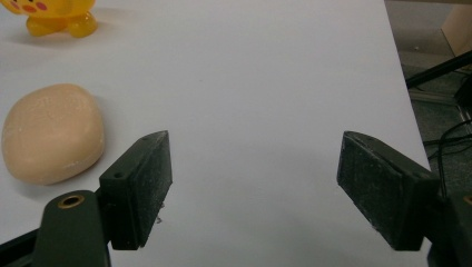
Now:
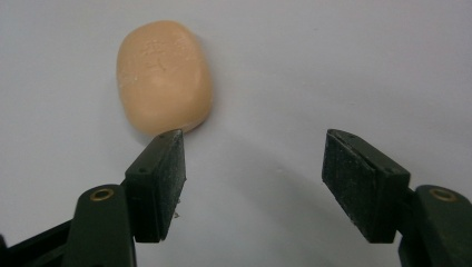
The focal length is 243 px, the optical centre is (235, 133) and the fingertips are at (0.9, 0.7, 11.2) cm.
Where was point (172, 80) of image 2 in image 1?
[58, 126]
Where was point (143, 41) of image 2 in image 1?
[34, 100]
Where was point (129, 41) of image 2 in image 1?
[21, 102]
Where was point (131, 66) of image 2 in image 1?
[18, 120]
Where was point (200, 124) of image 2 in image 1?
[92, 165]
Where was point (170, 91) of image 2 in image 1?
[55, 135]
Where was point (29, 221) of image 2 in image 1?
out of view
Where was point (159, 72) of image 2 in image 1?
[46, 121]
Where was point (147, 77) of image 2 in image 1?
[32, 126]
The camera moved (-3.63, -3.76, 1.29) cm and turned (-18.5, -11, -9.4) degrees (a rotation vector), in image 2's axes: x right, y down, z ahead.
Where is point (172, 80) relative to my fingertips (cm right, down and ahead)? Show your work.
Same point in image 1: (58, 126)
Lens distortion: small
Without the rotation = (58, 126) rotated by (18.5, 11, 9.4) degrees = (121, 24)
Shift in y = 24 - 80 = -56 px
Pixels from centre = 24 - 133 = -109 px
Depth = (focal length * move down - pixels from centre * move ahead) / shift = (243 * (-3.76) - (-109) * 1.29) / (-56) = (-913.68 - (-140.61)) / (-56) = -773.07 / (-56) = 13.8 cm
Right of the camera = (x - centre x) * depth / focal length = (172 - 235) * 13.8 / 243 = -3.6 cm
Down from the camera = (y - centre y) * depth / focal length = (80 - 133) * 13.8 / 243 = -3.0 cm
Offset = (right, down, depth) - fingertips = (-3.6, -3.0, 13.8) - (0.9, 0.7, 11.2) = (-4.5, -3.7, 2.6) cm
Would closing now pinch that exact spot? no
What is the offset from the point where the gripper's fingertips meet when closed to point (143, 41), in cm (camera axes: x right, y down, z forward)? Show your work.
Same point in image 1: (34, 100)
Lens distortion: small
Without the rotation = (34, 100) rotated by (18.5, 11, 9.4) degrees = (99, -6)
Shift in y = -6 - 41 = -47 px
Pixels from centre = -6 - 133 = -139 px
Depth = (focal length * move down - pixels from centre * move ahead) / shift = (243 * (-3.76) - (-139) * 1.29) / (-47) = (-913.68 - (-179.31)) / (-47) = -734.37 / (-47) = 15.6 cm
Right of the camera = (x - centre x) * depth / focal length = (143 - 235) * 15.6 / 243 = -5.9 cm
Down from the camera = (y - centre y) * depth / focal length = (41 - 133) * 15.6 / 243 = -5.9 cm
Offset = (right, down, depth) - fingertips = (-5.9, -5.9, 15.6) - (0.9, 0.7, 11.2) = (-6.8, -6.6, 4.4) cm
Would closing now pinch that exact spot? no
